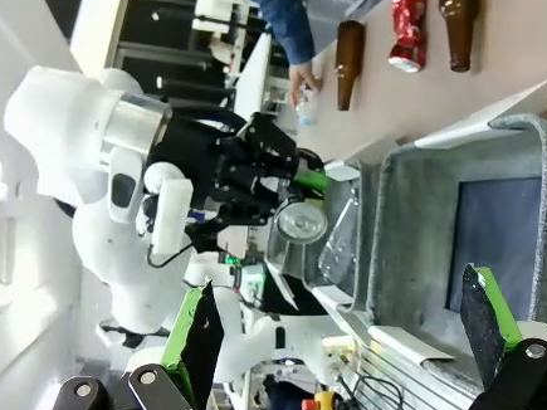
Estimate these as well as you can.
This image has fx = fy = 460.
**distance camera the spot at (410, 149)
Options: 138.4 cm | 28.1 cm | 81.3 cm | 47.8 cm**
47.8 cm

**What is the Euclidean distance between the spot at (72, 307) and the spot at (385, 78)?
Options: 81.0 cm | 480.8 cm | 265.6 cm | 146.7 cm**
480.8 cm

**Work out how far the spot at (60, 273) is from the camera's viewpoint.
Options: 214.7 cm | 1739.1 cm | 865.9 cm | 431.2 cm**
431.2 cm

